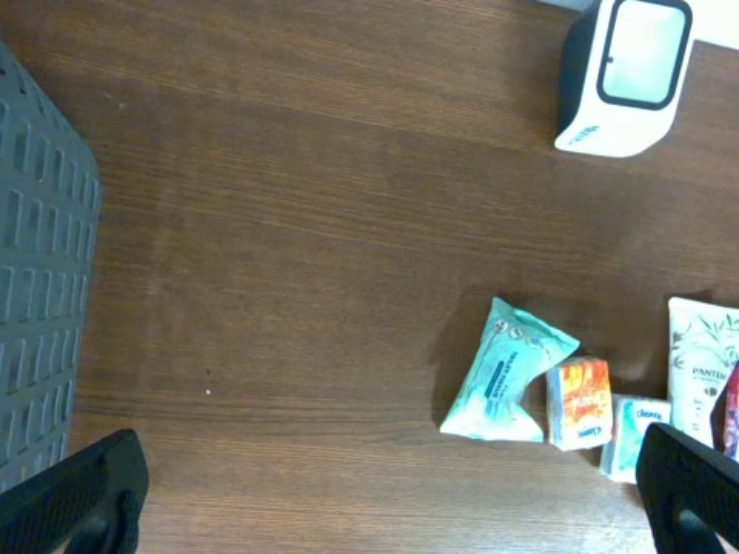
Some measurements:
<question>Compute the depth of the surface at <716, 99> in camera coordinates. (in centimetres) Format: JSON</question>
<answer>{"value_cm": 49.2}</answer>
<question>i need the depth for the surface at <408, 260>
(in centimetres) Format: JSON</question>
<answer>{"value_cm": 44.1}</answer>
<question>Where along the depth axis is the surface at <653, 54>, counting from the camera? (in centimetres) Format: JSON</question>
<answer>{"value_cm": 39.5}</answer>
<question>camera to the surface at <300, 108> distance pls
(in centimetres) Format: JSON</question>
<answer>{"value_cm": 43.4}</answer>
<question>Distance of the surface at <422, 220> relative to the surface at <653, 54>? (in centimetres) Format: JSON</question>
<answer>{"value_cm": 23.3}</answer>
<question>Could you work out the distance between the surface at <445, 516> and the surface at <716, 99>? (in centimetres) Format: JSON</question>
<answer>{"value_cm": 49.3}</answer>
